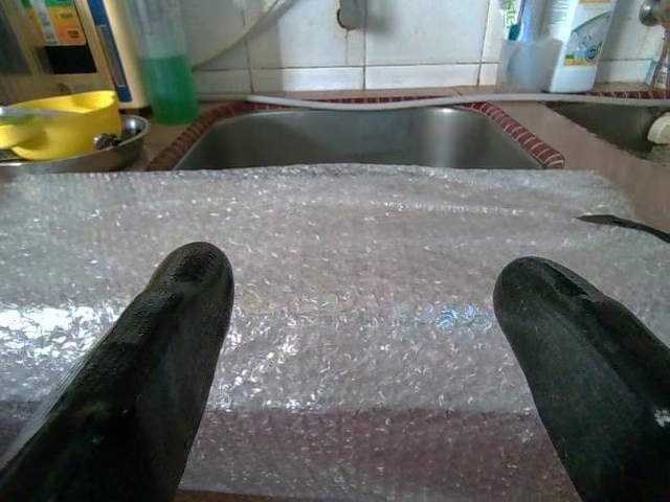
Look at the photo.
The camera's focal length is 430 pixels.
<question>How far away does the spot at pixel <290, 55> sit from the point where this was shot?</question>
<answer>Close to 27.0 in.</answer>
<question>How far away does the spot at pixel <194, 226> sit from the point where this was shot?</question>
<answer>Close to 11.0 in.</answer>
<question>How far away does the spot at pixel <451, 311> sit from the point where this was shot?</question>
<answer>Close to 8.5 in.</answer>
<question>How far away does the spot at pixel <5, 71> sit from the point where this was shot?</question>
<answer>Close to 19.3 in.</answer>
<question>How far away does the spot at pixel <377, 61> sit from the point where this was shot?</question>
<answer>Close to 27.2 in.</answer>
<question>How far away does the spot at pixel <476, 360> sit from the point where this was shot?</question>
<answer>Close to 8.6 in.</answer>
